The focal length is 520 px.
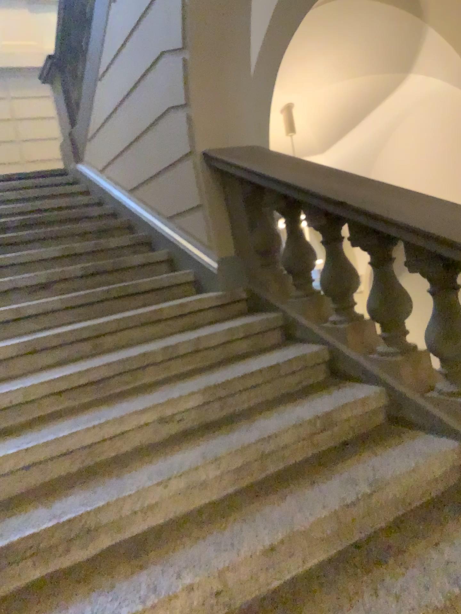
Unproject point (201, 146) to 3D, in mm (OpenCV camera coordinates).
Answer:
(-155, -865, 2900)

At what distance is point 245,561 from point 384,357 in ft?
3.54

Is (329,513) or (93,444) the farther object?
(93,444)

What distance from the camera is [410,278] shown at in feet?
6.30

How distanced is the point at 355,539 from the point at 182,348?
45.1 inches

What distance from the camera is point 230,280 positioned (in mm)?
2945

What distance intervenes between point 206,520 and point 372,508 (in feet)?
1.71

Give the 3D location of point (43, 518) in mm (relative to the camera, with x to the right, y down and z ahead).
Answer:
(-544, 637, 1510)

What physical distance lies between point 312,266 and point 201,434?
1.01m

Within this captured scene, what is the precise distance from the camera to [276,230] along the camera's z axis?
8.77 feet

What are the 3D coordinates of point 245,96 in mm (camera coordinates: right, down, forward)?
(90, -1182, 2986)

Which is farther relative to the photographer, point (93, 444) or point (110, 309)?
point (110, 309)

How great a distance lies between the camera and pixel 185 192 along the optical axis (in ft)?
10.4

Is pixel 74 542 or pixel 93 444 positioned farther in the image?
pixel 93 444

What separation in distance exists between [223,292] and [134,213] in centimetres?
122

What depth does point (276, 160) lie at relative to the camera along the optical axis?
8.61 feet

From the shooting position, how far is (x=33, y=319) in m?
2.67

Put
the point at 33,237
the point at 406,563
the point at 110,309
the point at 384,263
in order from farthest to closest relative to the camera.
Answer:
the point at 33,237, the point at 110,309, the point at 384,263, the point at 406,563

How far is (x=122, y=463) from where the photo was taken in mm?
1838

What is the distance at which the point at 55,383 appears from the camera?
7.02ft

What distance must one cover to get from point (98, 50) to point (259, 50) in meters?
1.59

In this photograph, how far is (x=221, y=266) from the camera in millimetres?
2969

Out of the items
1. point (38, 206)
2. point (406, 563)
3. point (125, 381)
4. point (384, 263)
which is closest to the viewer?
point (406, 563)
